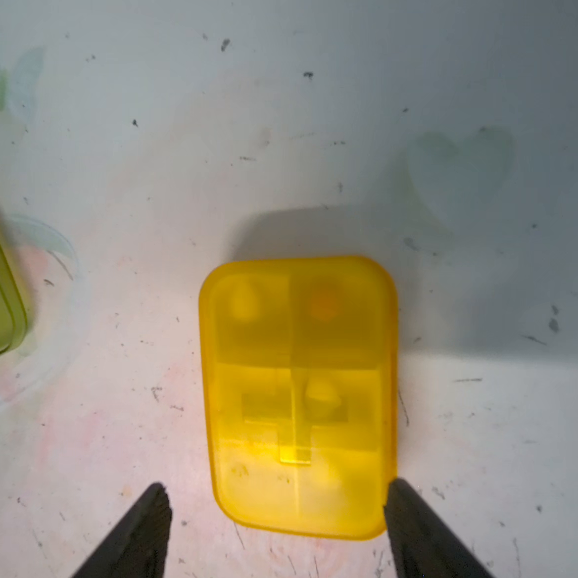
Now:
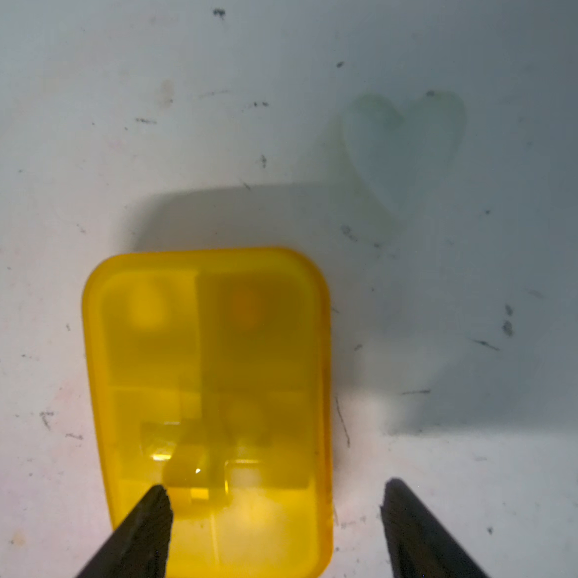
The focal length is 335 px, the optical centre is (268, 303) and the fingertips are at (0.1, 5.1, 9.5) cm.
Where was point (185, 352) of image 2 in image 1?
[279, 339]
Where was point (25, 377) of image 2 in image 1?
[142, 359]
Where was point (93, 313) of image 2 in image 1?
[207, 308]
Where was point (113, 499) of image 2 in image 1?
[214, 456]
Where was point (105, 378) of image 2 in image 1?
[214, 357]
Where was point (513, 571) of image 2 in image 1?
[561, 550]
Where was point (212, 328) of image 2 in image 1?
[300, 319]
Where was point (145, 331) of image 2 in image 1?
[243, 322]
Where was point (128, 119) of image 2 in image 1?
[233, 157]
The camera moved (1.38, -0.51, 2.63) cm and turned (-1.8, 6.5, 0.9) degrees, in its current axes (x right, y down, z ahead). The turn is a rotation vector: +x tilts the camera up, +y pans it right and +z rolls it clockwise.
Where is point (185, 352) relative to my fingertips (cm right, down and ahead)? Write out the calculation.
Same point in image 1: (279, 339)
Lens distortion: small
With the camera's turn undone = (279, 339) rotated by (1.8, -6.5, -0.9) degrees = (241, 329)
Disparity in x = 241 - 185 = 56 px
Pixels from centre = 241 - 268 = -27 px
Depth = (focal length * move right - pixels from centre * move ahead) / disparity = (335 * 1.38 - (-27) * 2.63) / 56 = (462.3 - (-71.01)) / 56 = 533.31 / 56 = 9.5 cm
Right of the camera = (x - centre x) * depth / focal length = (185 - 268) * 9.5 / 335 = -2.4 cm
Down from the camera = (y - centre y) * depth / focal length = (352 - 303) * 9.5 / 335 = 1.4 cm
Offset = (right, down, depth) - fingertips = (-2.4, 1.4, 9.5) - (0.1, 5.1, 9.5) = (-2.5, -3.7, 0.0) cm
Would closing now pinch that exact spot? no
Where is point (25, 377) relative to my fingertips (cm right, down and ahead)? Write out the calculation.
Same point in image 1: (142, 359)
Lens distortion: small
With the camera's turn undone = (142, 359) rotated by (1.8, -6.5, -0.9) degrees = (98, 353)
Disparity in x = 98 - 25 = 73 px
Pixels from centre = 98 - 268 = -170 px
Depth = (focal length * move right - pixels from centre * move ahead) / disparity = (335 * 1.38 - (-170) * 2.63) / 73 = (462.3 - (-447.1)) / 73 = 909.4 / 73 = 12.5 cm
Right of the camera: about -9.1 cm
Down from the camera: about 2.6 cm
Offset = (right, down, depth) - fingertips = (-9.1, 2.6, 12.5) - (0.1, 5.1, 9.5) = (-9.2, -2.5, 3.0) cm
Would closing now pinch that exact spot? no
